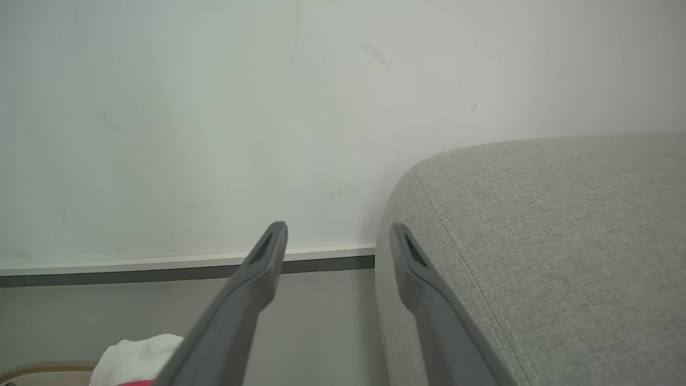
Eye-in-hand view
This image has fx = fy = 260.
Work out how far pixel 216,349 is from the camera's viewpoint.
6.1 centimetres

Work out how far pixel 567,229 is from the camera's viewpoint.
16.2 centimetres

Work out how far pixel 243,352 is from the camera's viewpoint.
7.1 centimetres

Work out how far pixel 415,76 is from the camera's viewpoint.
38.2 centimetres

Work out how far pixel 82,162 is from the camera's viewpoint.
43.9 centimetres

